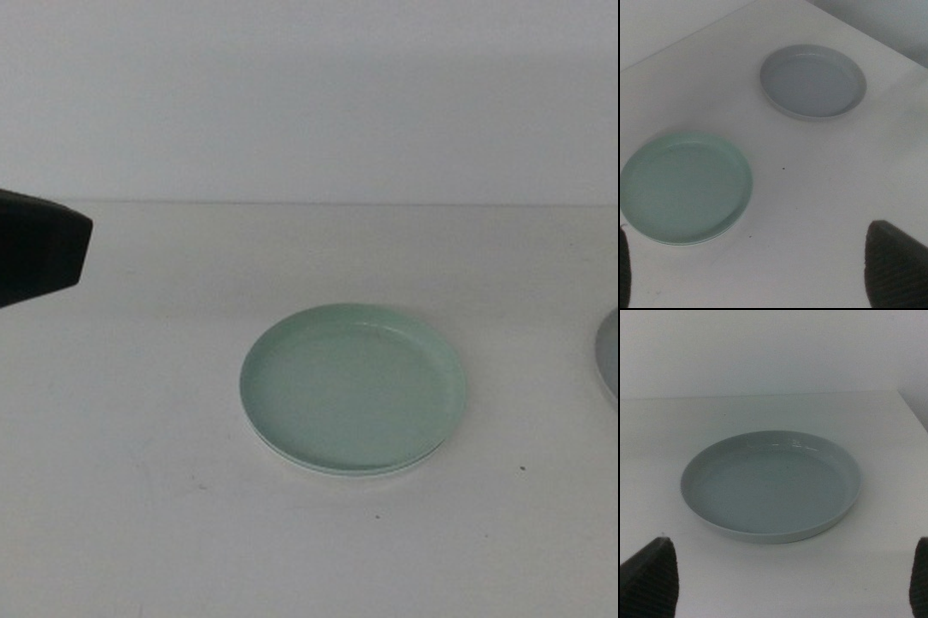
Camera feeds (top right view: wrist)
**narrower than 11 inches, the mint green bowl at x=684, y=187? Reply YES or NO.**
YES

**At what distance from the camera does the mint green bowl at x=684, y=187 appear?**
The mint green bowl at x=684, y=187 is at a depth of 570 millimeters.

